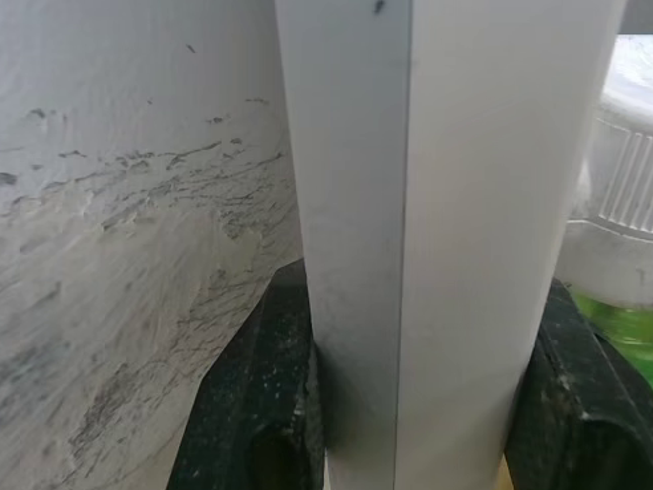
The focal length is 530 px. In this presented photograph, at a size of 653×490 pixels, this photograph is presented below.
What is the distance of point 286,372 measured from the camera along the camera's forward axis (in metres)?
0.063

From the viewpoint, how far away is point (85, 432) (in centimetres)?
13.5

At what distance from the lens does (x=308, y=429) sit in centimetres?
6.1

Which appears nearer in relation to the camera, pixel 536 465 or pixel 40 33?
pixel 536 465

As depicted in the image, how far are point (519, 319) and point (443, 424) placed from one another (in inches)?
0.73

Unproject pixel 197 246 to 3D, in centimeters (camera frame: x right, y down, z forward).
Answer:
(-3.6, 0.0, 15.1)

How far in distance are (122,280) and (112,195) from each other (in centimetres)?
2.3

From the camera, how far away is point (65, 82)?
3.87 inches

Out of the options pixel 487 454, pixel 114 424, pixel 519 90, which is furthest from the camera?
pixel 114 424

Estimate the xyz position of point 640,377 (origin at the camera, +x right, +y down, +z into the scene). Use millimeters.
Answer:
(38, 16, 61)

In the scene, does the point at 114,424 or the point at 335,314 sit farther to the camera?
the point at 114,424

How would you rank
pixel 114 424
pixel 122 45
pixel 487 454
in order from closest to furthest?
pixel 487 454 < pixel 122 45 < pixel 114 424

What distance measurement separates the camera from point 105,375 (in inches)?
5.28

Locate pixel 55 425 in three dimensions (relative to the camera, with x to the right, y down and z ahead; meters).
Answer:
(-0.062, 0.041, 0.125)

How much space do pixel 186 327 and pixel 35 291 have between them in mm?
58

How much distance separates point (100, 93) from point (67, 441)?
0.270 ft

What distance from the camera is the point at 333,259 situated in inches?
2.31

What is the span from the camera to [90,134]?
10.7cm

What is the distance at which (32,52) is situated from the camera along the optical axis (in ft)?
0.298

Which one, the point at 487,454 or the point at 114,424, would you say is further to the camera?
the point at 114,424

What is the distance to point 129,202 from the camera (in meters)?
0.122

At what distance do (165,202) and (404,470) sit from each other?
8.8 centimetres
